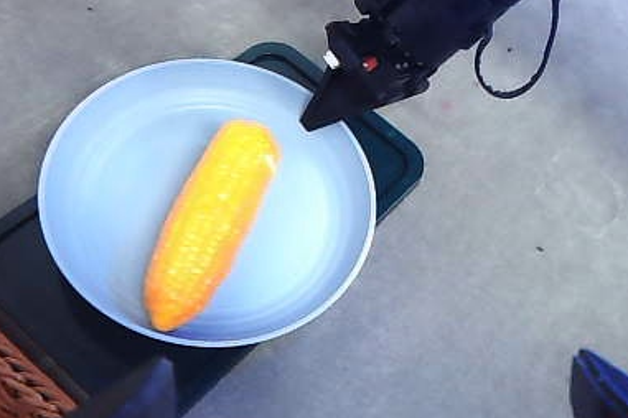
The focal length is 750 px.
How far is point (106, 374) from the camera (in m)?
0.42
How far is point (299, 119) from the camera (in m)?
0.52
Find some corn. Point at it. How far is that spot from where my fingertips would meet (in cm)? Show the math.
Where the fingertips would meet: pixel (381, 374), depth ~ 12.3 cm
Corn: pixel (215, 211), depth ~ 43.9 cm
Forward = object depth - fingertip depth = 43.9 - 12.3 = 31.6 cm
Right of the fingertips ~ -9.5 cm
Down from the fingertips ~ -2.0 cm
Total distance = sqrt(forward**2 + right**2 + down**2) = sqrt(31.6**2 + (-9.5)**2 + (-2.0)**2) = 33.1 cm
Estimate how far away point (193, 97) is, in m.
0.52
